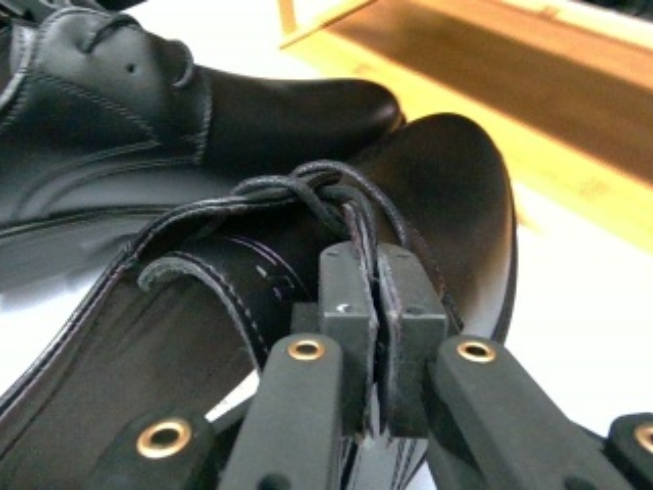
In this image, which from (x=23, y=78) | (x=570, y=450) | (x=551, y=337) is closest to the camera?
(x=570, y=450)

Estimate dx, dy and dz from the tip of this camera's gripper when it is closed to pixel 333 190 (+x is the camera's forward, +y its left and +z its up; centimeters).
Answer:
(1.7, 0.5, 2.2)

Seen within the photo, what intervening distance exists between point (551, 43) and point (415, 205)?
0.291 metres

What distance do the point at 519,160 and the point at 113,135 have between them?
9.41 inches

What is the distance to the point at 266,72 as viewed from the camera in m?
0.385

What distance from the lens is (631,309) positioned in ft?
0.729

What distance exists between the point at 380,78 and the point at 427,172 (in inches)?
7.86

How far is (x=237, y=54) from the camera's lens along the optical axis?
0.416 meters

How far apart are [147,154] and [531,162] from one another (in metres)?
0.231

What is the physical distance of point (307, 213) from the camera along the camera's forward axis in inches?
5.15

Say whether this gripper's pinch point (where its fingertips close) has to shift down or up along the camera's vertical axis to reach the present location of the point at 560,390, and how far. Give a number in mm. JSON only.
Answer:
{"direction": "down", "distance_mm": 60}

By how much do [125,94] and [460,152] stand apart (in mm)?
149

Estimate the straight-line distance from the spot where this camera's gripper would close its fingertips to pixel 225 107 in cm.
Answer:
12.3

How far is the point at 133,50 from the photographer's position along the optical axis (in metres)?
0.176

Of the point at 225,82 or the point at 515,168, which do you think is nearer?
the point at 225,82

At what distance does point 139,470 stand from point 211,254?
55mm

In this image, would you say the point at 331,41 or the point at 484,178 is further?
the point at 331,41

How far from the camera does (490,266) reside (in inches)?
7.19

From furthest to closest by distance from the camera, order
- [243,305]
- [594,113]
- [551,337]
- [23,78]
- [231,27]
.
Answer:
[231,27], [594,113], [551,337], [23,78], [243,305]

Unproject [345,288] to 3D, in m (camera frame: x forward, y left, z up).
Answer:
(0.083, -0.004, -0.008)

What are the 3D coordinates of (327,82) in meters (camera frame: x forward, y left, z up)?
(0.258, 0.000, 0.094)

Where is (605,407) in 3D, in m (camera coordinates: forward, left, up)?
(0.196, -0.123, -0.072)

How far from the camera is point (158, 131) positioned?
18.5cm

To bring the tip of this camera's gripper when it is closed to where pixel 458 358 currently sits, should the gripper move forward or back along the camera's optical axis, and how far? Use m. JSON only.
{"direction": "back", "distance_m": 0.046}

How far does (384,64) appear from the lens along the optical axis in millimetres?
371

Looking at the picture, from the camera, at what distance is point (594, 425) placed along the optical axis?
19.2 cm

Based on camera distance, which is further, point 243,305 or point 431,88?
point 431,88
